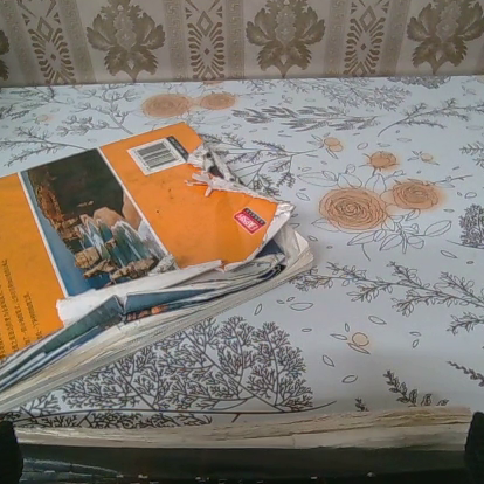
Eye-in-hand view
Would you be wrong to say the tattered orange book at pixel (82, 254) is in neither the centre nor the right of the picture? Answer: no
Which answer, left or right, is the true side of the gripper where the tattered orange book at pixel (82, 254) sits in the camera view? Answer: left
